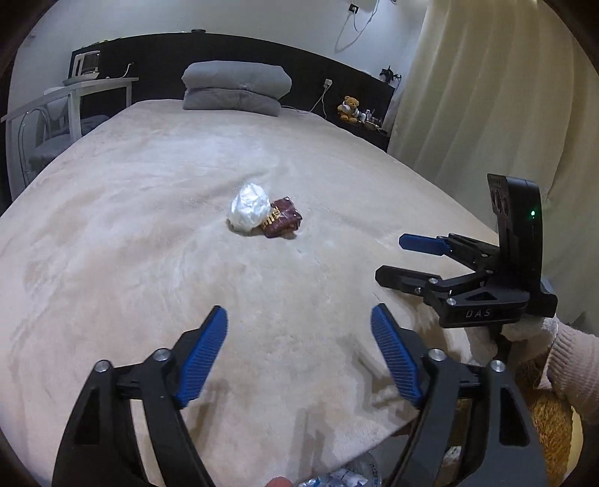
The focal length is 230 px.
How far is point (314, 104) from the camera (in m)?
1.723
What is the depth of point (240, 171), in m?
0.413
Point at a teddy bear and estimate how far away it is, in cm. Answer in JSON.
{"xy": [348, 110], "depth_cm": 177.4}
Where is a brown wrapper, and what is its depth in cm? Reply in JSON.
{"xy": [283, 220], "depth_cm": 30.3}
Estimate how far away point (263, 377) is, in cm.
16.7
